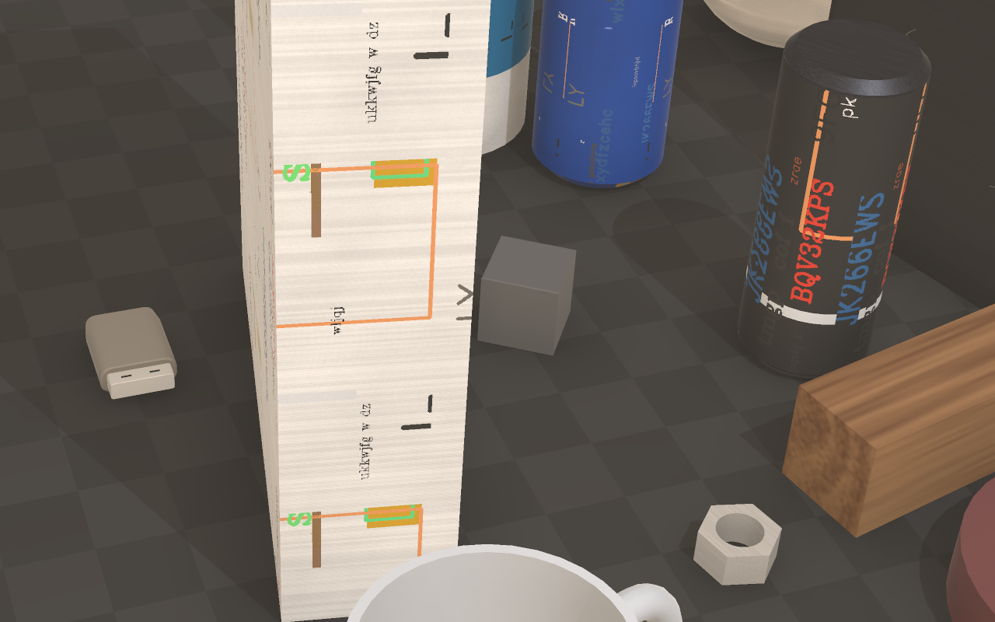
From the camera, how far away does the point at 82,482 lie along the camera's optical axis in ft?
2.170

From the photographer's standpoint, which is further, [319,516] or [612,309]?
[612,309]

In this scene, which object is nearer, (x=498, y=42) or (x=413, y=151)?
(x=413, y=151)

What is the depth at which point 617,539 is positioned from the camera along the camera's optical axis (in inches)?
25.74

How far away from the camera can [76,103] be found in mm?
868

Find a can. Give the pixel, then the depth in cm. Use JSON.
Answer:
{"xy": [831, 194], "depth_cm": 67.8}

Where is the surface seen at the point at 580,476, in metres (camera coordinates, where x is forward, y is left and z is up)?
(0.679, -0.030, -0.060)

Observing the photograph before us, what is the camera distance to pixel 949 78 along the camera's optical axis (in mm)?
747

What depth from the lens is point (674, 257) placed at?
2.606ft

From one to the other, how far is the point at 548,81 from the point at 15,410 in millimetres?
271

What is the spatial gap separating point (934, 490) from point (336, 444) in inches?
9.22

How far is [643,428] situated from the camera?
0.703 meters

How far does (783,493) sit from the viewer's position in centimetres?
67.8

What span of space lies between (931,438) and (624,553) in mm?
115

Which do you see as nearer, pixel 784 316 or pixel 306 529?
pixel 306 529

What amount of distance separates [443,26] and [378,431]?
139mm

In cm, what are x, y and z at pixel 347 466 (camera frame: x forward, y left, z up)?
(57.6, 4.6, -4.8)

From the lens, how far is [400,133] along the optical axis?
19.96 inches

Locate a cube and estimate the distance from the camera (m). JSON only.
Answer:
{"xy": [526, 295], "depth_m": 0.721}
